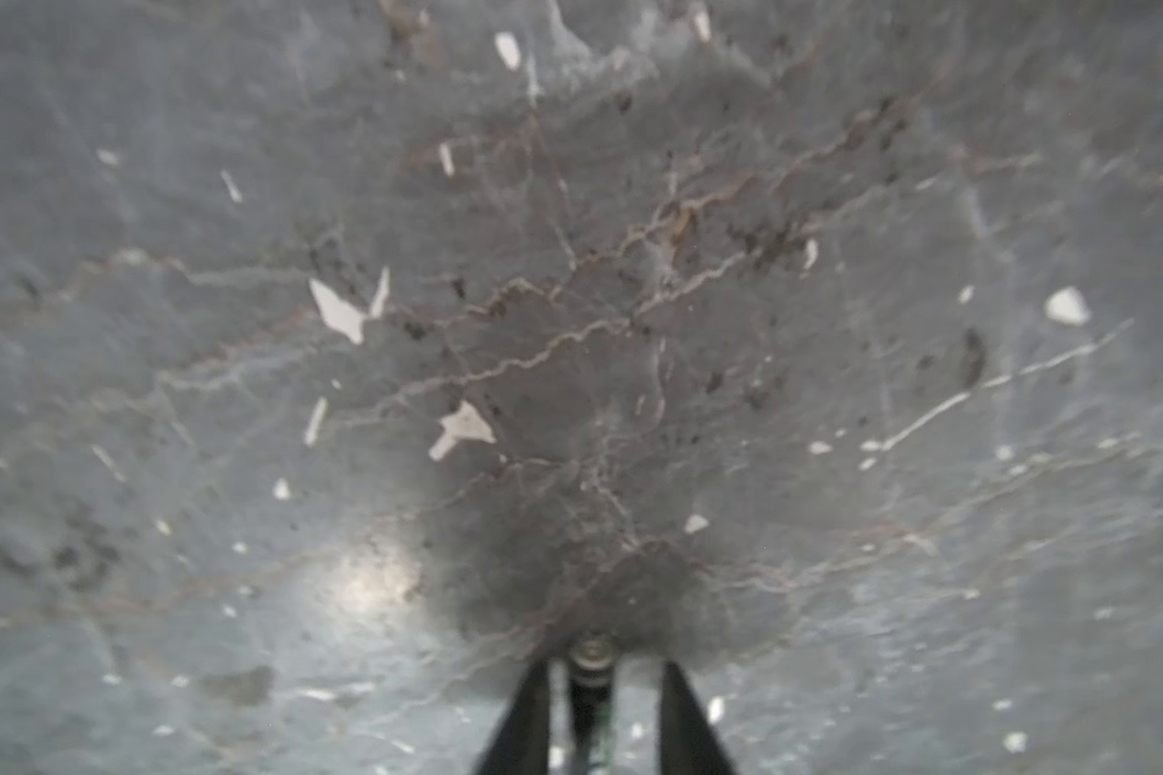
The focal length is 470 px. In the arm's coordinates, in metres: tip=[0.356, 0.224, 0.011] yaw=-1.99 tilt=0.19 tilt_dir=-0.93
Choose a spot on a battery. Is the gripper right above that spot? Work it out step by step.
Battery: pixel (590, 663)
Where the gripper would land: (601, 681)
Gap right in the picture ≈ -0.002 m
Gap up in the picture ≈ 0.005 m
Picture right, in the arm's axes = (cos(yaw), sin(yaw)) = (cos(-1.99), sin(-1.99)) = (-0.407, -0.913)
Picture up, in the arm's axes = (-sin(yaw), cos(yaw)) = (0.913, -0.407)
Move = gap right × picture right + gap up × picture up = -0.002 × (-0.407, -0.913) + 0.005 × (0.913, -0.407) = (0.005, 0.000) m
New position = tip + move = (0.356, 0.224) + (0.005, 0.000) = (0.361, 0.224) m
Distance to move = √(0.005² + 0.000²) = 0.005 m
Lined up (within 0.02 m)? 0.005 < 0.02, so yes
